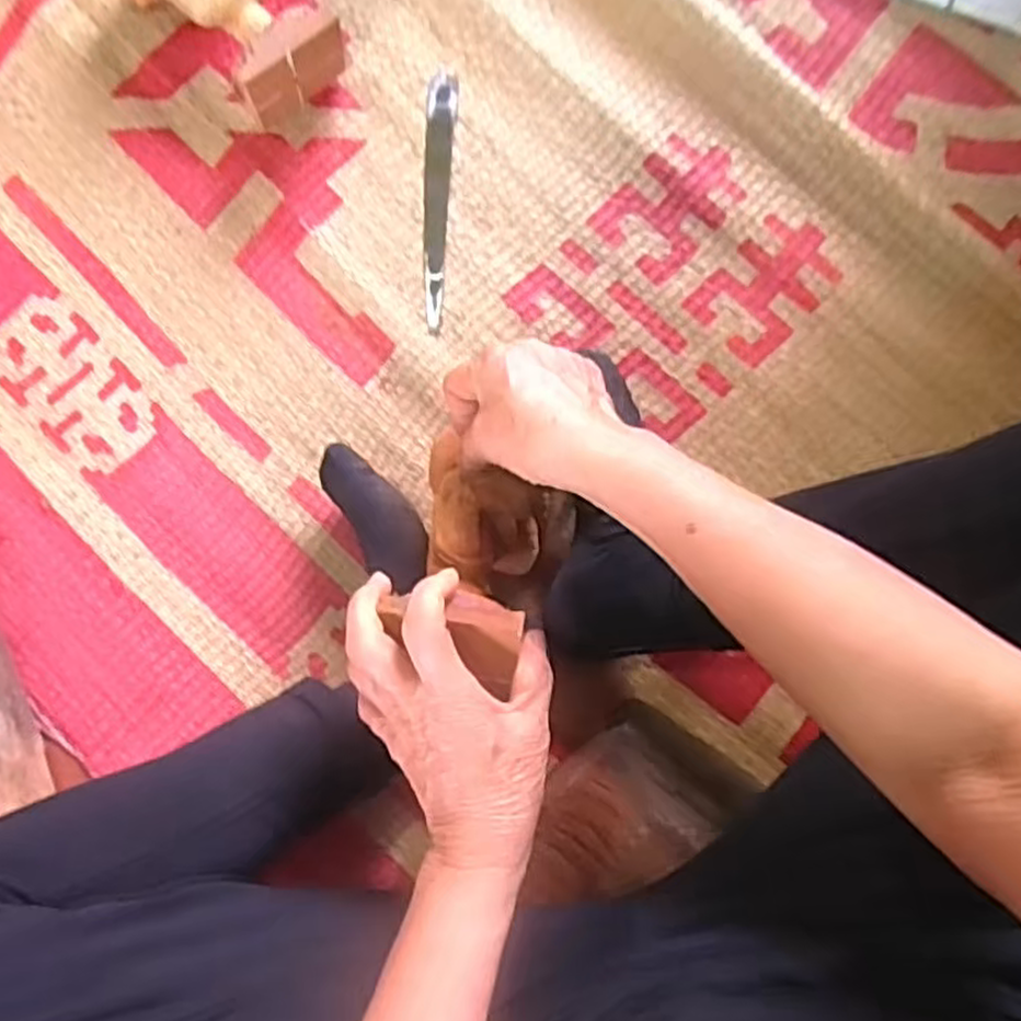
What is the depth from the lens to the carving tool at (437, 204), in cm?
60.4
